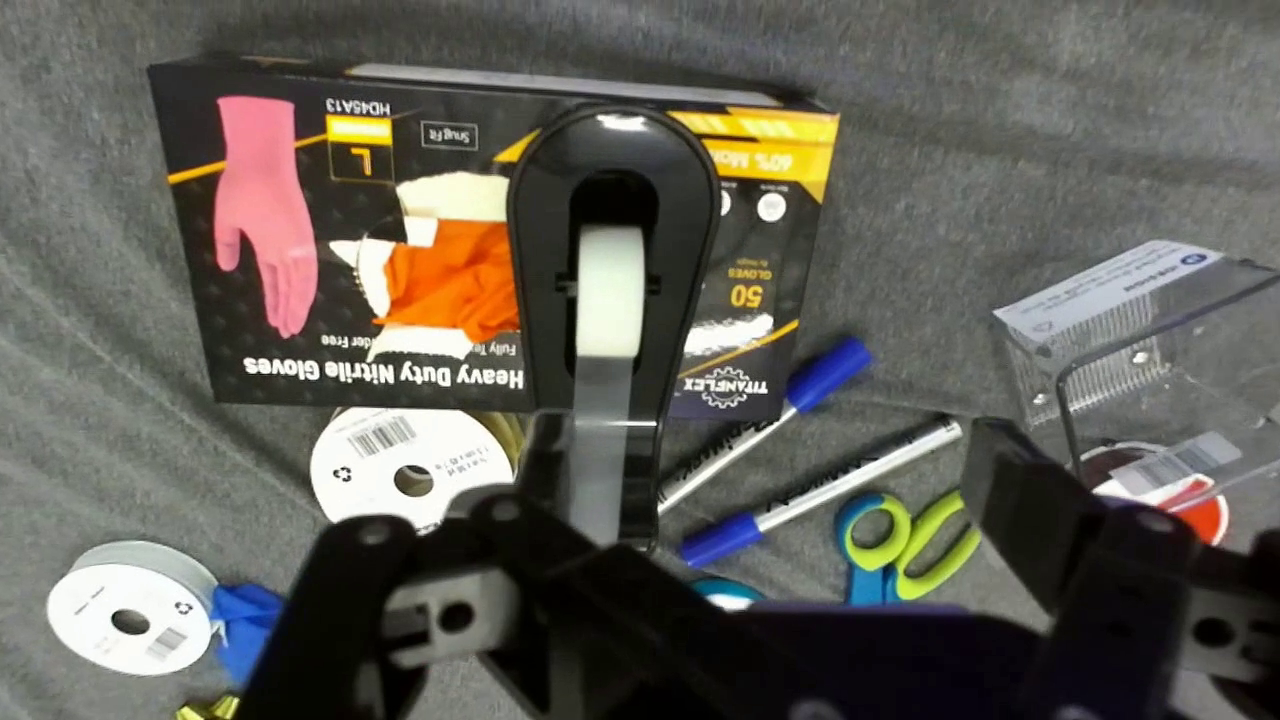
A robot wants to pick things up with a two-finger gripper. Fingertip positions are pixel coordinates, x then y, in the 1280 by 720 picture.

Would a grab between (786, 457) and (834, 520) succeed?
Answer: No

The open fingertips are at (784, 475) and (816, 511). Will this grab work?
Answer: Yes

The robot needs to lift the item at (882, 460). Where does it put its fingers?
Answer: [[781, 460], [816, 528]]

